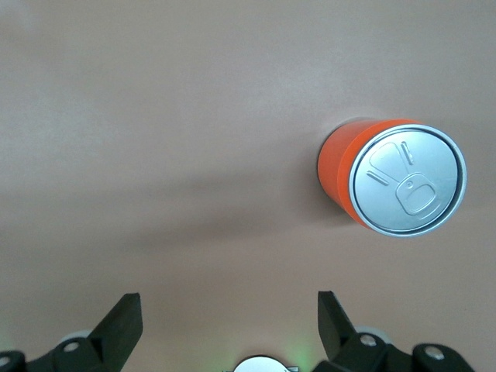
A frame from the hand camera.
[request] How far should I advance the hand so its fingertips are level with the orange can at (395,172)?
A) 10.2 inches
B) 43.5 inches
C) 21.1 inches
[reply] A)
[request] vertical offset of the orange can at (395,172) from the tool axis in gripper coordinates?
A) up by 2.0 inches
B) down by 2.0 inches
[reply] A)
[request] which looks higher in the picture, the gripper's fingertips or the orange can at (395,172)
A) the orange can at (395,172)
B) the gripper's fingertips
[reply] A)
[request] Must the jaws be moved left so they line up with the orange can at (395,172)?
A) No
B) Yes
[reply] A)
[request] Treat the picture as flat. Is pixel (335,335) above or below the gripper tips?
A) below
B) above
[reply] A)
